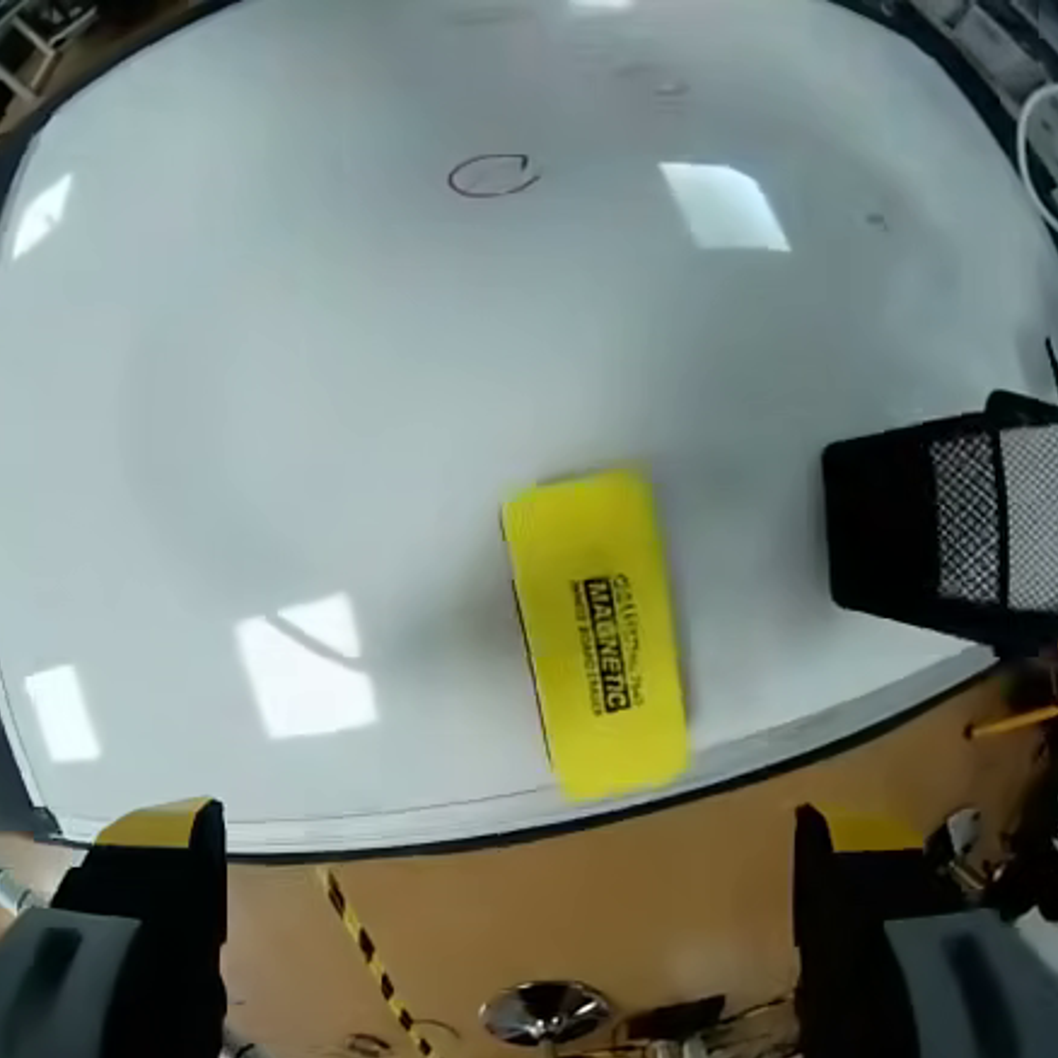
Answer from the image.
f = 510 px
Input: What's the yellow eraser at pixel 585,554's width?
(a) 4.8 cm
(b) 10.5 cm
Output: a
